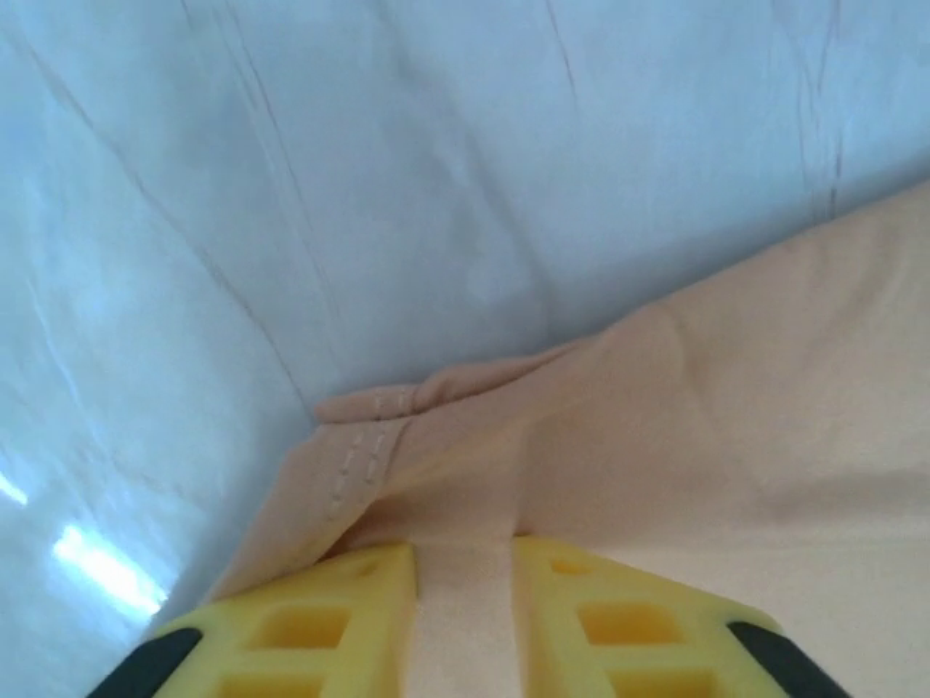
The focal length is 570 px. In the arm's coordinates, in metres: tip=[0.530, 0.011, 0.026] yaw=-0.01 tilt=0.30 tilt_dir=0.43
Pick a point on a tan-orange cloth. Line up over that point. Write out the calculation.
Tan-orange cloth: pixel (731, 442)
Spot straight below the gripper: (461, 566)
Offset right in the picture: about 0.044 m
Offset up in the picture: about 0.019 m
Picture right, in the arm's axes = (cos(yaw), sin(yaw)) = (cos(-0.01), sin(-0.01)) = (1.000, -0.010)
Picture up, in the arm's axes = (-sin(yaw), cos(yaw)) = (0.010, 1.000)
Move = offset right * picture right + offset up * picture up = 0.044 * (1.000, -0.010) + 0.019 * (0.010, 1.000) = (0.044, 0.019) m
Target = tip + move = (0.530, 0.011) + (0.044, 0.019) = (0.574, 0.030) m
Distance to move = sqrt(0.044^2 + 0.019^2) = 0.048 m
Lined up to begin with (within 0.02 m)? 0.048 >= 0.02, so no
